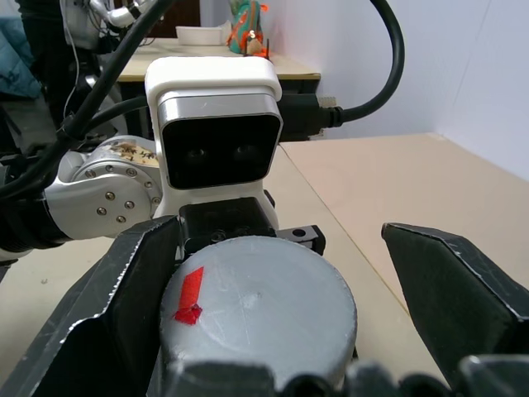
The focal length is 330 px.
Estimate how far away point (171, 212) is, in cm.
14.5
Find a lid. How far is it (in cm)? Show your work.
Pixel: (256, 311)
Edges: (167, 287), (355, 331)
Size in pixels = √((355 - 167)² + (331 - 287)²) = 193 px
True size ≈ 4.6 cm
Distance from the camera = focal length × true size / size in pixels = 330 × 4.6 / 193 = 7.9 cm
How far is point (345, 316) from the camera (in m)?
0.076
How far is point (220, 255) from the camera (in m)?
0.090
